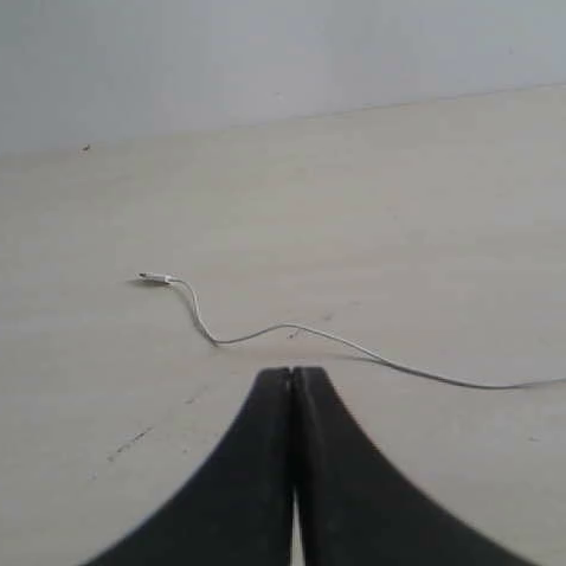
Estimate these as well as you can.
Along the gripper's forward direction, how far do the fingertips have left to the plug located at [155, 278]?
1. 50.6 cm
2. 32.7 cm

2

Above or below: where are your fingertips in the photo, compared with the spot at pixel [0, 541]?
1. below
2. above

2

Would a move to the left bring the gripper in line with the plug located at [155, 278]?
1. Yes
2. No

1

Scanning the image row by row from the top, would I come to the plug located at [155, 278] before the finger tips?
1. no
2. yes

2

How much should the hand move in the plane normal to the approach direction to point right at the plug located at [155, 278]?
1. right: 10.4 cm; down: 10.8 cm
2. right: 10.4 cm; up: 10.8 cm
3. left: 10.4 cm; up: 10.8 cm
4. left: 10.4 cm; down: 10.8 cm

4

